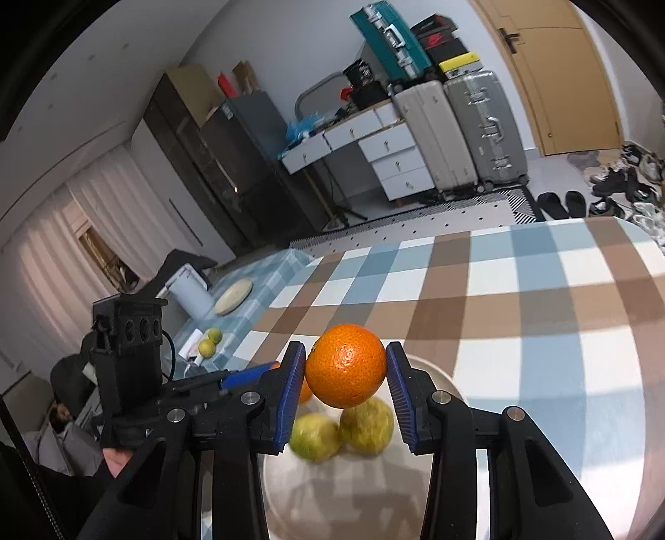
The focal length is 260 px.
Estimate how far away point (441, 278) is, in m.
0.328
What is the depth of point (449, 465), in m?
0.045
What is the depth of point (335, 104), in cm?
167.5
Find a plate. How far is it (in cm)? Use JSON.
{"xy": [352, 495], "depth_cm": 16.3}
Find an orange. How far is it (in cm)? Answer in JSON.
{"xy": [345, 368], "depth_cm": 9.9}
